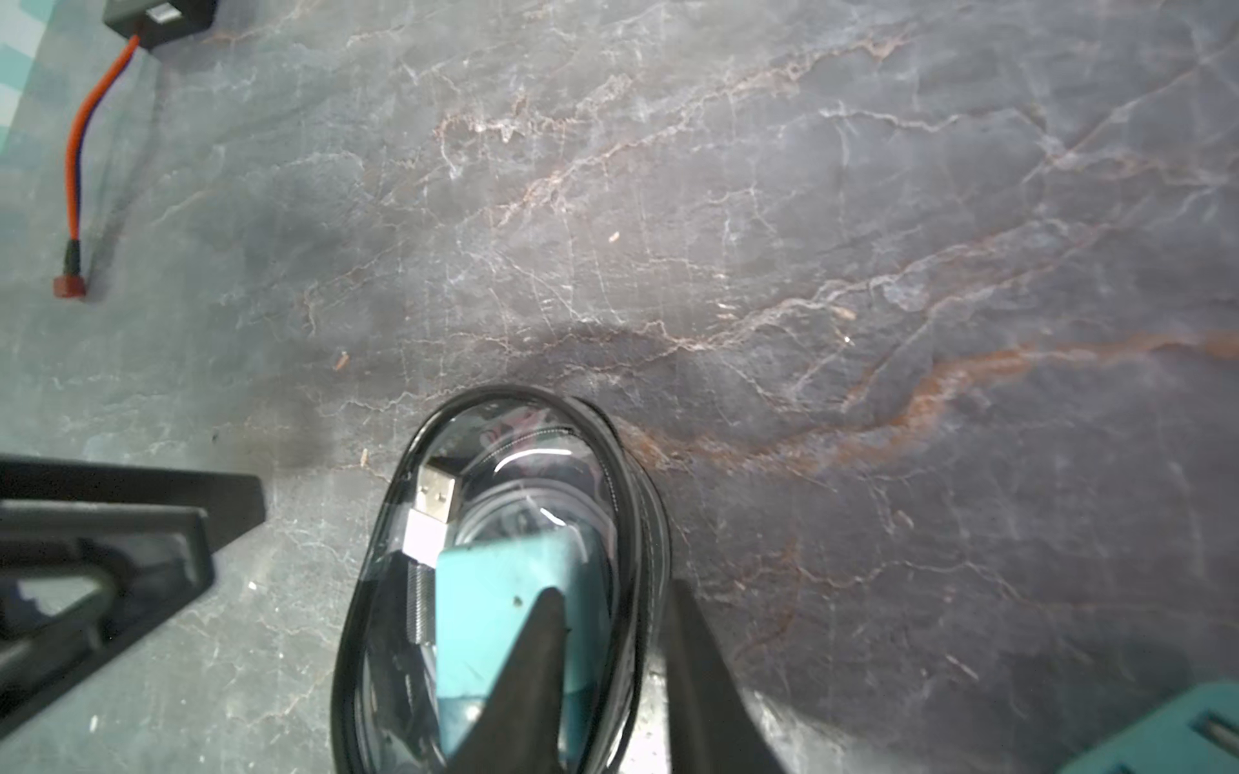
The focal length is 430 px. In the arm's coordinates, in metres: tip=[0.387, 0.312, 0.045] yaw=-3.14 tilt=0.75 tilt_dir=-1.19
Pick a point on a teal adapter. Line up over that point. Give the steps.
Teal adapter: at (496, 590)
Where the gripper would land: (613, 620)
Offset right in the picture ≈ -0.030 m
Offset up in the picture ≈ 0.003 m
Picture right, in the arm's axes = (cos(yaw), sin(yaw)) = (cos(-3.14), sin(-3.14)) = (-1.000, -0.002)
Picture up, in the arm's axes = (-sin(yaw), cos(yaw)) = (0.002, -1.000)
Move = offset right · picture right + offset up · picture up = -0.030 · (-1.000, -0.002) + 0.003 · (0.002, -1.000) = (0.030, -0.003) m
Target = tip + move = (0.387, 0.312) + (0.030, -0.003) = (0.417, 0.309) m
Length of the move = √(0.030² + (-0.003)²) = 0.030 m
Lined up to begin with (within 0.02 m)? 0.030 ≥ 0.02, so no
